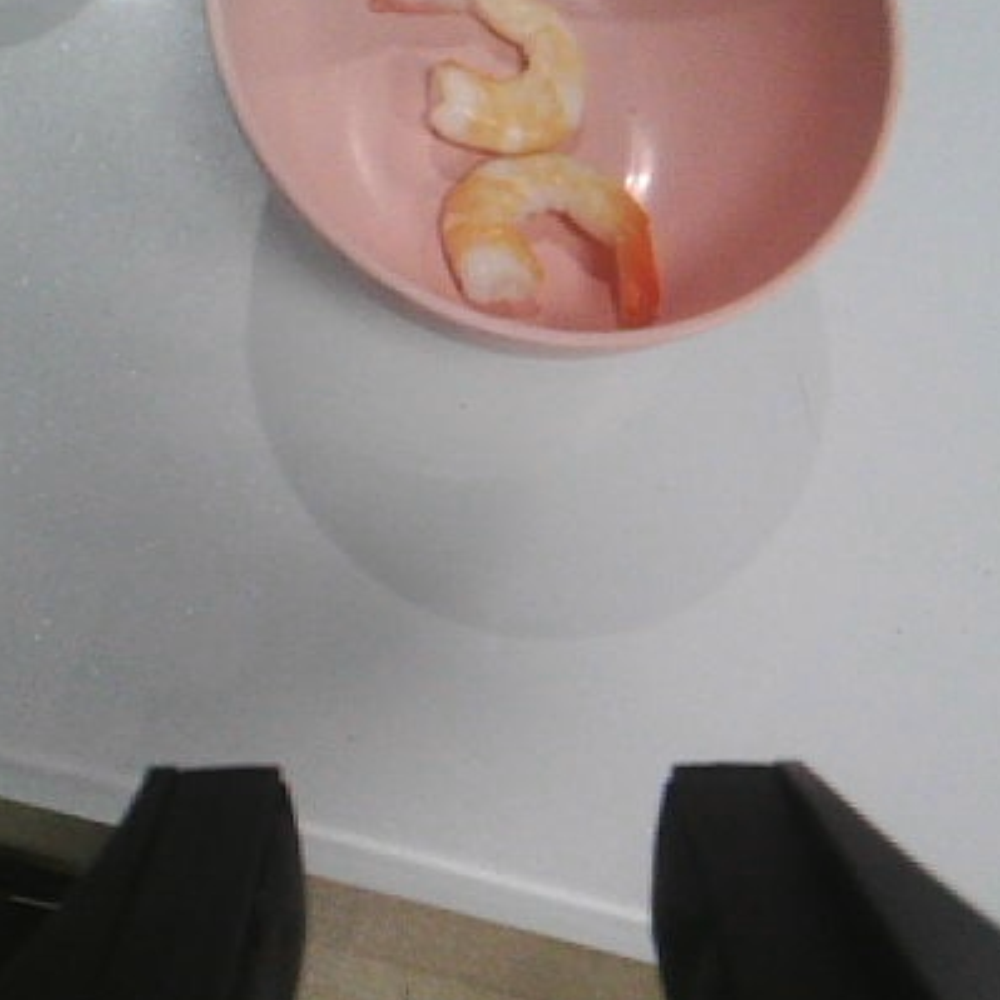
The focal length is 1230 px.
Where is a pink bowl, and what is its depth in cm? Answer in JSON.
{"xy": [743, 66], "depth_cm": 27.4}
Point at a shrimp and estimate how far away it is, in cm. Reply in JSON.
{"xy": [525, 114], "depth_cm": 28.0}
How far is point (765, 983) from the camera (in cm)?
8.7
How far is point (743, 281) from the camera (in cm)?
24.0
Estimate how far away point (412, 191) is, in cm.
27.8
